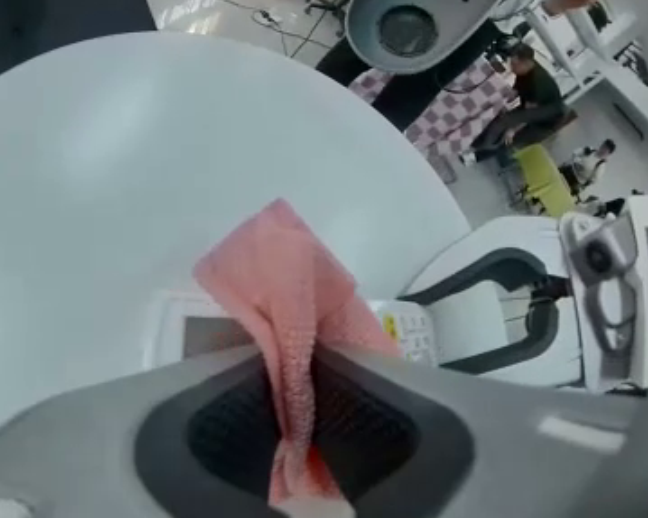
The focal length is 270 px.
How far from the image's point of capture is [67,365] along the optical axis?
0.282ft

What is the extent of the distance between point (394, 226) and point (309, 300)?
0.162m

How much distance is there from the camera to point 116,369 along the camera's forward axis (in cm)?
9.9

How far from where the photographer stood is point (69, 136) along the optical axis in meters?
0.101

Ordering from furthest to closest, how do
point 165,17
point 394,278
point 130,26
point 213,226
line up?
point 165,17 > point 130,26 > point 394,278 > point 213,226

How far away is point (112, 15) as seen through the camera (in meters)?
0.331

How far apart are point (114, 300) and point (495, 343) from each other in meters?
0.331

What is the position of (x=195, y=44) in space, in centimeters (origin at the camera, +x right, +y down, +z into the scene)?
(-10.5, -17.6, 16.7)

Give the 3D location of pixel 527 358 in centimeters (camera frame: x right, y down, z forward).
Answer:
(12.0, 6.2, 14.3)

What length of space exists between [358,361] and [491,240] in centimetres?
12.4

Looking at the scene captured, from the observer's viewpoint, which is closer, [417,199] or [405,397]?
[405,397]

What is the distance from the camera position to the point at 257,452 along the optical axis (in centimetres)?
9.6

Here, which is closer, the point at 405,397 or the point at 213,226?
the point at 405,397

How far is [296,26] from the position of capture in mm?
1699

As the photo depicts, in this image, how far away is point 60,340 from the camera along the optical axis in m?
0.087

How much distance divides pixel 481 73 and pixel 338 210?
145.7 cm

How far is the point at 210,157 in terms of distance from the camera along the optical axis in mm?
153

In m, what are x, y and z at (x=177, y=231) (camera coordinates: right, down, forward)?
(-0.077, -0.013, 0.131)

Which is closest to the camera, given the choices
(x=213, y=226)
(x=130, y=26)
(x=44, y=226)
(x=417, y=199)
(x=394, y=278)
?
(x=44, y=226)

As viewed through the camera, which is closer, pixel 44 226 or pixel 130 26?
pixel 44 226

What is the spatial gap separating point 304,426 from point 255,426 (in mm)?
24

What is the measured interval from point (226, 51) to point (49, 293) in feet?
0.742

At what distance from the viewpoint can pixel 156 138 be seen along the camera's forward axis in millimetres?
134
